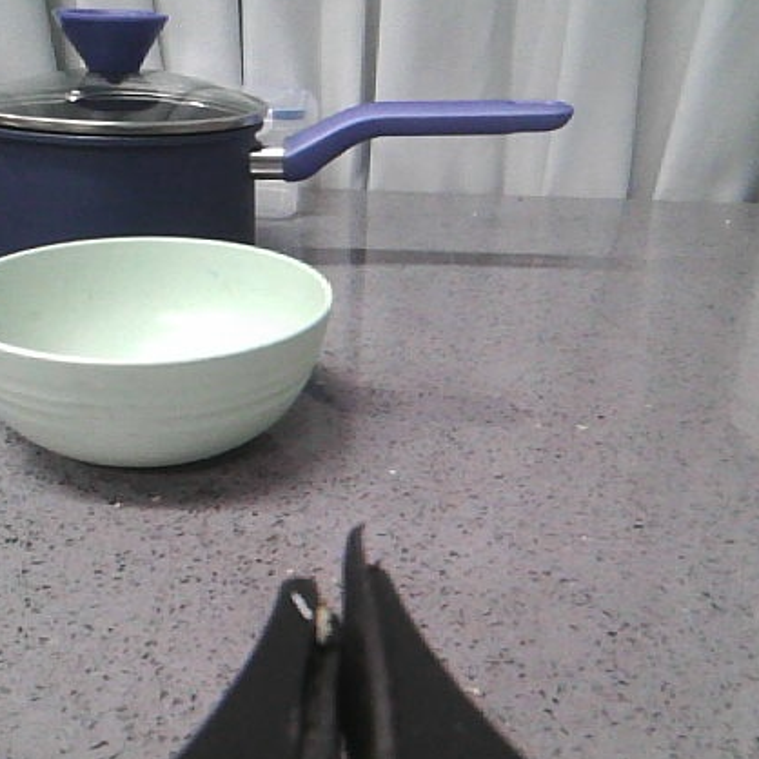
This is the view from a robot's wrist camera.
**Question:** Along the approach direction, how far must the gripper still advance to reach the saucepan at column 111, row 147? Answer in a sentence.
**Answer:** The along-axis distance from the fingertips to the saucepan at column 111, row 147 works out to 34.6 cm.

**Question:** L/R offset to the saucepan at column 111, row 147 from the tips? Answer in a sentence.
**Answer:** To line the gripper up with the saucepan at column 111, row 147, it needs to move 10.6 cm to the left.

